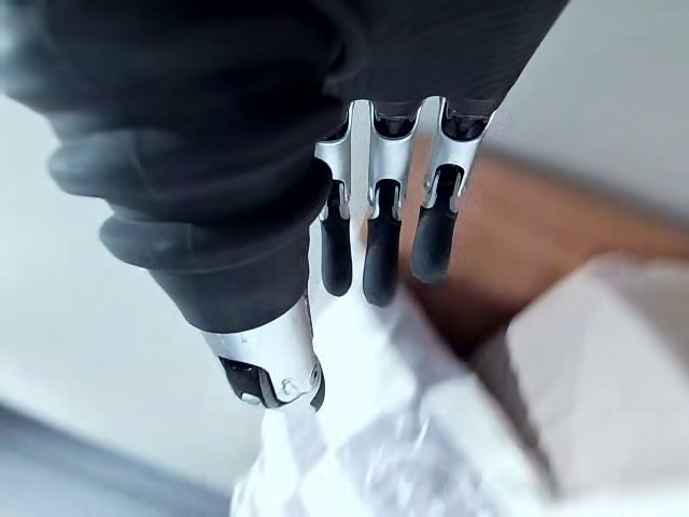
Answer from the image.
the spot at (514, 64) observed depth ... 7 cm
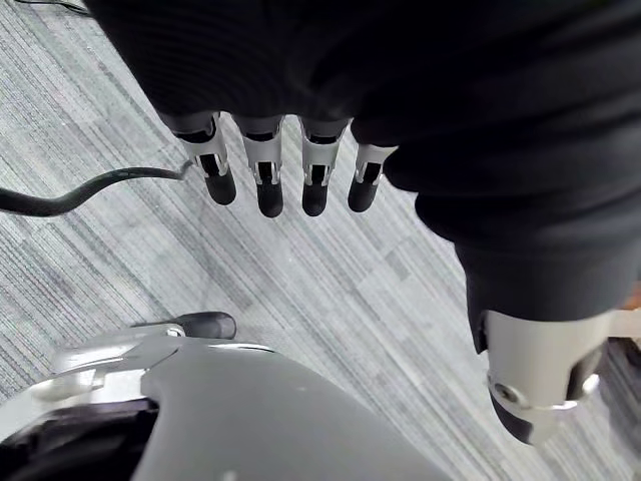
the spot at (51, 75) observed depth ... 49 cm
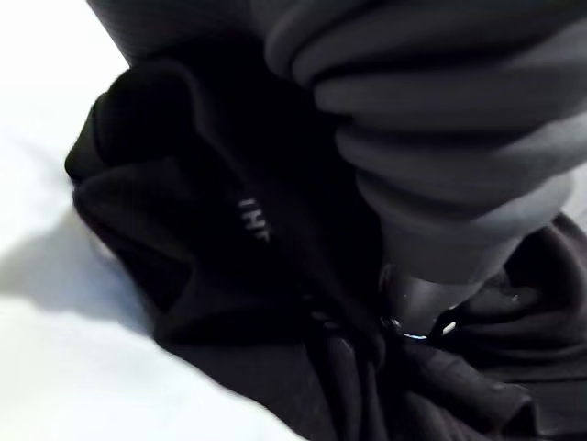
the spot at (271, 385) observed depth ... 8 cm
